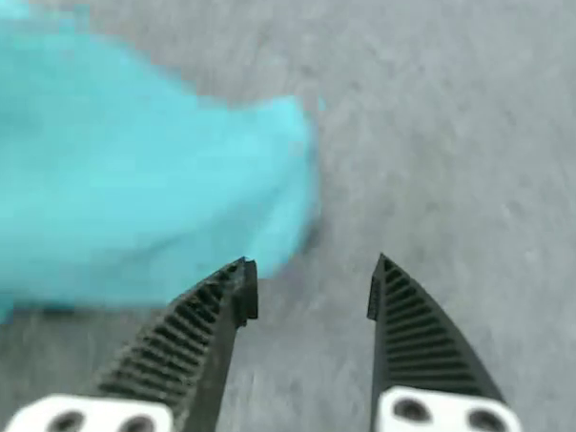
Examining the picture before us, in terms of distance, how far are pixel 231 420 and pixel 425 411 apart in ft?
0.510

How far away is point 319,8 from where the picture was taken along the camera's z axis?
0.265m

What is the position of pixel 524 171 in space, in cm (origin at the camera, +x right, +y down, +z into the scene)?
(15.0, -2.9, 27.8)

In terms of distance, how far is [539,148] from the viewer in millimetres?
282

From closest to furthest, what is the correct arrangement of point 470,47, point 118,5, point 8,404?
point 8,404 → point 118,5 → point 470,47

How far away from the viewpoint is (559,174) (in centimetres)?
28.2

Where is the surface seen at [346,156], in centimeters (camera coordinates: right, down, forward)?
(3.4, -3.5, 25.3)

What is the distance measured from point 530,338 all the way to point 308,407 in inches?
5.49

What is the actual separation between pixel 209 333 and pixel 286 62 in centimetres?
19.3

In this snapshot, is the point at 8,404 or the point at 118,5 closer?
the point at 8,404

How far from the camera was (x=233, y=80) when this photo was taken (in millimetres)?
245

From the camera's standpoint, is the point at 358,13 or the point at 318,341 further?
the point at 358,13

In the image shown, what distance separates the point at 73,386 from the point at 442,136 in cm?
24.2

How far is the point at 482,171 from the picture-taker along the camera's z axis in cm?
27.2

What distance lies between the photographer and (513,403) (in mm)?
244

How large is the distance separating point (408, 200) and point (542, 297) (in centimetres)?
10.0

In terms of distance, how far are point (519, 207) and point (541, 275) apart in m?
0.043

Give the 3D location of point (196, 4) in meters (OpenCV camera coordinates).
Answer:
(-0.052, -0.121, 0.248)

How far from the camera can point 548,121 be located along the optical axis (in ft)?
0.939

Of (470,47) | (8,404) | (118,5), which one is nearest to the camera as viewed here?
(8,404)

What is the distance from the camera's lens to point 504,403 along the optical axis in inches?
3.14

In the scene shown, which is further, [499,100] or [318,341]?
[499,100]

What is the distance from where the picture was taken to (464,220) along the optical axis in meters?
0.266
